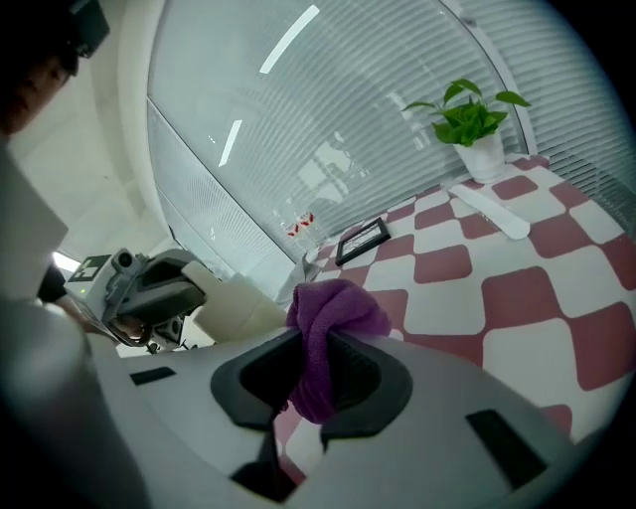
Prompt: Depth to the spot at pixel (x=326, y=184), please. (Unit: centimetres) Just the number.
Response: 51.4

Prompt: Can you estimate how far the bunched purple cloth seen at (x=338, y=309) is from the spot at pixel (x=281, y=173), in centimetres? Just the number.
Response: 59.5

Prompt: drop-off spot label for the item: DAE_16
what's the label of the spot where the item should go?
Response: it should go to the spot labelled DAE_16.

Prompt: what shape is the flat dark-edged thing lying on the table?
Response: it looks rectangular.

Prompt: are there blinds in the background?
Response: yes, there are blinds with horizontal slats behind the table.

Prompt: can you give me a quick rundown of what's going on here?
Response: a gripper is holding a bunched purple cloth over a table with a red and white checkered surface. there's a green plant in a white pot, a flat dark-edged object and a long white item on the table, with glass and blinds behind it. part of a person's face shows at the upper left, and there's some equipment on the left side.

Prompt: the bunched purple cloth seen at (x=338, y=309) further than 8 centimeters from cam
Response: Yes

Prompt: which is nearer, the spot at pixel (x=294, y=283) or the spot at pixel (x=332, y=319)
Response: spot at pixel (x=332, y=319)

